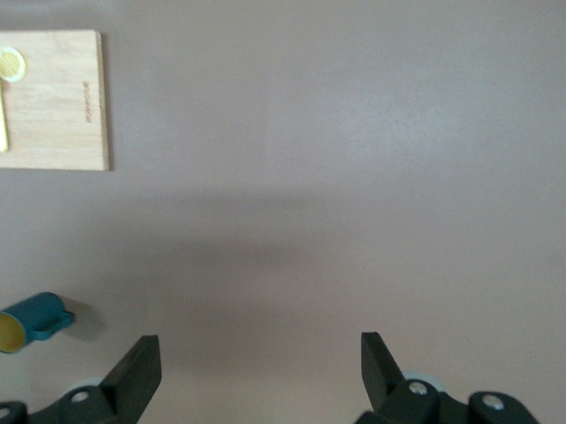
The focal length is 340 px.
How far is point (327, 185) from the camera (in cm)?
58.1
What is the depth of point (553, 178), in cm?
52.8
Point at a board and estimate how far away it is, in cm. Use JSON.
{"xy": [53, 102], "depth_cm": 60.5}
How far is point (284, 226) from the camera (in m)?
0.603
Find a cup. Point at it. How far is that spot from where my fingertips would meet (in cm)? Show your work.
Where the fingertips would meet: pixel (262, 337), depth: about 16.4 cm
Cup: pixel (32, 320), depth: about 61.2 cm
Ahead = object depth - fingertip depth = 61.2 - 16.4 = 44.8 cm
Right of the fingertips: about -44.6 cm
Down from the fingertips: about 13.4 cm
Distance = sqrt(ahead^2 + right^2 + down^2) = sqrt(44.8^2 + (-44.6)^2 + 13.4^2) = 64.6 cm
